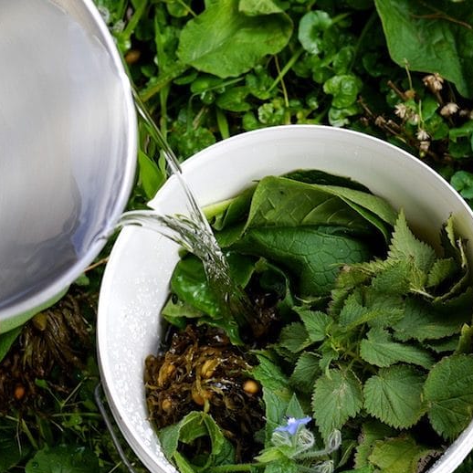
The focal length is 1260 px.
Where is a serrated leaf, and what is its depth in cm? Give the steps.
Pixel: (455, 393)
Edge pixels: (438, 433), (470, 355)
Size in pixels = √((470 - 438)² + (433 - 355)²) = 84 px
Physical size ≈ 5.8 cm
Depth = focal length × physical size / size in pixels = 1260 × 5.8 / 84 = 87.0 cm
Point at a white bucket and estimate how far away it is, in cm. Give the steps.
Pixel: (158, 260)
Edge pixels: (139, 458), (415, 159)
Size in pixels = √((415 - 139)² + (458 - 159)²) = 407 px
Physical size ≈ 29.6 cm
Depth = focal length × physical size / size in pixels = 1260 × 29.6 / 407 = 91.6 cm
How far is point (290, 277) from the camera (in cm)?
97.7
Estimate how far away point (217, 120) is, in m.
1.085
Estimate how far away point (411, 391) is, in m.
0.902
